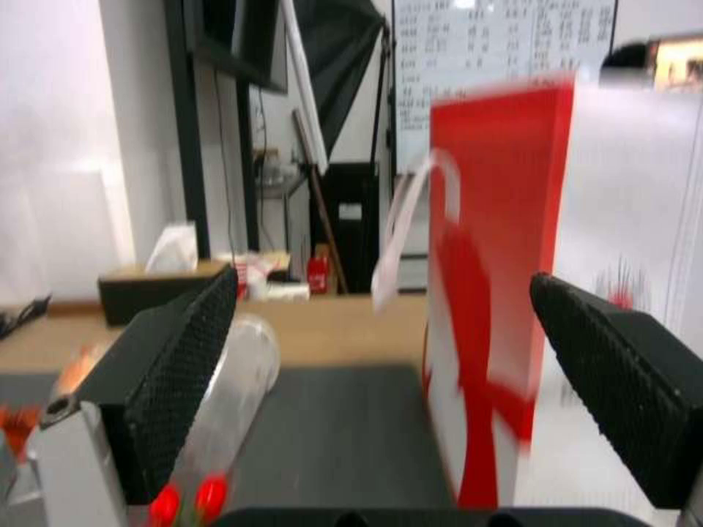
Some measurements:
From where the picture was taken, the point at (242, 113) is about 1339 mm away.
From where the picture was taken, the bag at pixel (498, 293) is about 222 mm away.
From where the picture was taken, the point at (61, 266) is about 753 mm away.
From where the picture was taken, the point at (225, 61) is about 907 mm away.
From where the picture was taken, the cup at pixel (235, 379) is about 425 mm away.
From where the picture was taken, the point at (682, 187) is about 181 mm away.
